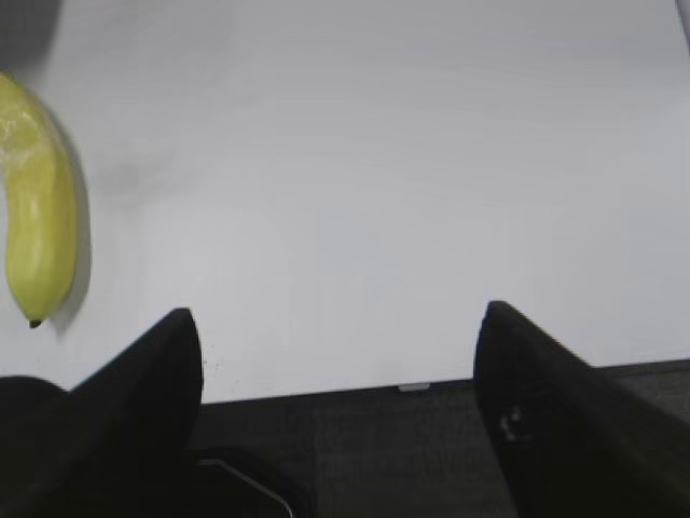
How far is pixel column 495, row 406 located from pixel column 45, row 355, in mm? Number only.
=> 275
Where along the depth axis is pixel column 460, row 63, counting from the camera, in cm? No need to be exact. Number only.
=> 35
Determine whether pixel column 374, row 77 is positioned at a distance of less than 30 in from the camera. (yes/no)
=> yes
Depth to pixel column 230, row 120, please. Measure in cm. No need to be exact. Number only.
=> 34
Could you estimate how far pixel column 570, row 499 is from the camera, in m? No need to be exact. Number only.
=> 0.08
